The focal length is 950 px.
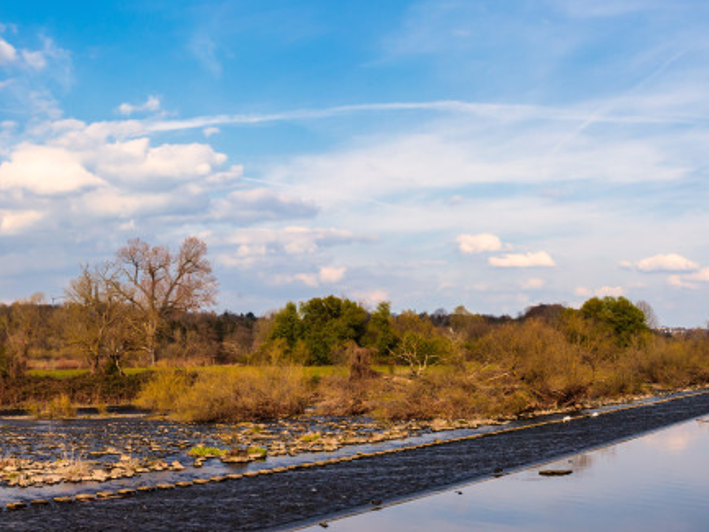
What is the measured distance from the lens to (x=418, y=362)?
61588 mm

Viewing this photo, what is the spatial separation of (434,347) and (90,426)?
2421cm

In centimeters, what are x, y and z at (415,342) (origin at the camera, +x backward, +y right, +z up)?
(-6464, 356, -507)

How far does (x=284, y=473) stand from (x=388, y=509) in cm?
690

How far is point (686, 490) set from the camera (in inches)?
1245

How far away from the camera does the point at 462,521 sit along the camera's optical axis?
2509 centimetres

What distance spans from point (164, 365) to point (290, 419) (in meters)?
17.2

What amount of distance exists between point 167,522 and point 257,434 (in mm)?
21355

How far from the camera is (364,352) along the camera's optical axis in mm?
69963

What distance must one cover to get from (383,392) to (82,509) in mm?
34759

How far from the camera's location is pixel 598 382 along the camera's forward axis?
7347cm

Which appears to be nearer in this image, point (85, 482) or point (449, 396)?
point (85, 482)

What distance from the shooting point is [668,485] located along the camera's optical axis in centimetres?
3248

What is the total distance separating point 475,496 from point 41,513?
40.8 feet

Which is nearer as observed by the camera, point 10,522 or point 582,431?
point 10,522

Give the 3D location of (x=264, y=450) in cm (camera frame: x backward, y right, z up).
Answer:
(-3741, -367, -720)

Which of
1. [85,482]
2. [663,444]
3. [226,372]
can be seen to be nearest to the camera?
[85,482]

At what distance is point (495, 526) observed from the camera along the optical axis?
2458 centimetres

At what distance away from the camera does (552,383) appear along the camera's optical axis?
63458 mm

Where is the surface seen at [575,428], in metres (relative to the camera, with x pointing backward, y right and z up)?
(-51.48, 10.73, -8.17)

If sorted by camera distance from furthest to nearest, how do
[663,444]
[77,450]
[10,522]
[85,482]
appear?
[663,444], [77,450], [85,482], [10,522]

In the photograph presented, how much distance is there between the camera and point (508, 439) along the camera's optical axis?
150 ft

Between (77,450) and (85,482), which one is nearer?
(85,482)
